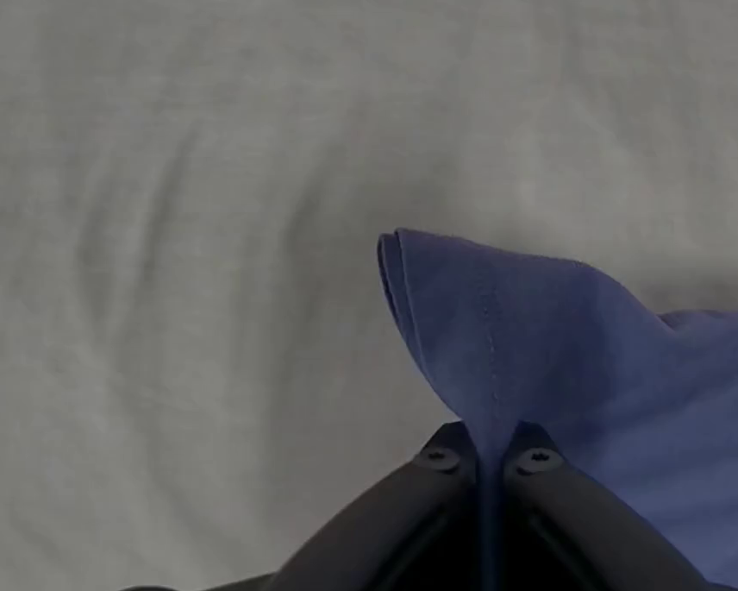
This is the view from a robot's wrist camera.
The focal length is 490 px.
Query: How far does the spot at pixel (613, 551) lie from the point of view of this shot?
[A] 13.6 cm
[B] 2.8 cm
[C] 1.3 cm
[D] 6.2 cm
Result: D
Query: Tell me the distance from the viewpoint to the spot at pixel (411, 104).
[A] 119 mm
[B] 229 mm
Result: B
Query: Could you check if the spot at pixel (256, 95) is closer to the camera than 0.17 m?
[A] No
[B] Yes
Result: A
